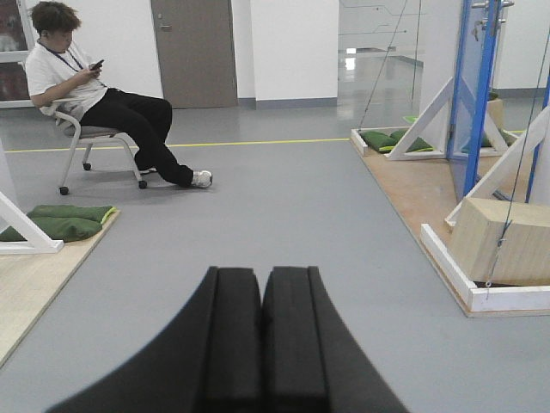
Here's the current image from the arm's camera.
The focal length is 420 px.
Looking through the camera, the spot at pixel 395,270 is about 1.75 m away.
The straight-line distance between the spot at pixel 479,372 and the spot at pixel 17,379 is 1.38 m.
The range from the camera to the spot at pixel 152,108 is 2.85 m.
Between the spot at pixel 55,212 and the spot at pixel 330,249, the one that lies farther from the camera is the spot at pixel 55,212.
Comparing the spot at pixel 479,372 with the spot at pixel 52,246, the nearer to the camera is the spot at pixel 479,372.
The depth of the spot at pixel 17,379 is 1.31 m.
